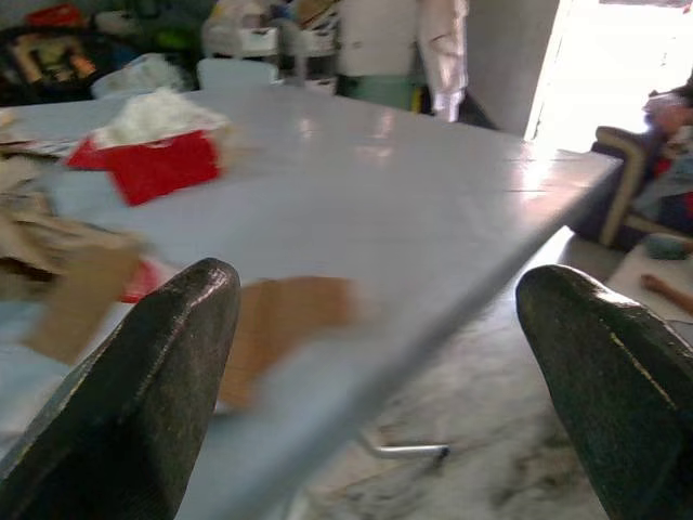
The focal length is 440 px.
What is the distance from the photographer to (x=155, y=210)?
381 millimetres

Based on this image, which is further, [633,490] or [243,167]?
[243,167]

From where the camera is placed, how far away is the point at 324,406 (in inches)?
8.00

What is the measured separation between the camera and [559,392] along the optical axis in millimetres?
86

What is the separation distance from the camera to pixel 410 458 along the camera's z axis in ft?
3.159

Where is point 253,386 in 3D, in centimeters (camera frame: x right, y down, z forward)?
(-4.3, 6.3, 20.9)

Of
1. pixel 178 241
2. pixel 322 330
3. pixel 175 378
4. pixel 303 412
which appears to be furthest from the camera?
pixel 178 241

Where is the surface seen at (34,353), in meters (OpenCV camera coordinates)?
(-0.158, 0.051, 0.224)

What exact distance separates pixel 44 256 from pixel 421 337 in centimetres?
21.6

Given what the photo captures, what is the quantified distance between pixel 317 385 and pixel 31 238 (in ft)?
0.619

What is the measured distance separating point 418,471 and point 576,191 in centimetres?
71.0

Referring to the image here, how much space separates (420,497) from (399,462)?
0.284 feet

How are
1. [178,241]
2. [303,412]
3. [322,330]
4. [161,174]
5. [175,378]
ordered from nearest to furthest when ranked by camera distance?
[175,378]
[303,412]
[322,330]
[178,241]
[161,174]

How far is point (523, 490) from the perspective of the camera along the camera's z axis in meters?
0.905

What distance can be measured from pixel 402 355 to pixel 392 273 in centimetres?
8.2

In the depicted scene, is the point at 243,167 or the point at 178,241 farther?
the point at 243,167

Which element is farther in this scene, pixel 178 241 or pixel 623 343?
pixel 178 241

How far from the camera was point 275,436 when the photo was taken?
7.39 inches

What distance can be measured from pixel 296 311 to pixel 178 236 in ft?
0.458

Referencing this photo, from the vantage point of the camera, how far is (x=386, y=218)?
39.0 cm

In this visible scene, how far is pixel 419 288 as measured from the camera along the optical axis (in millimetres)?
292

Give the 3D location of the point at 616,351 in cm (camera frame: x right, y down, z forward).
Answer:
(4.3, 1.6, 6.9)

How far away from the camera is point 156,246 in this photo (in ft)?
1.064
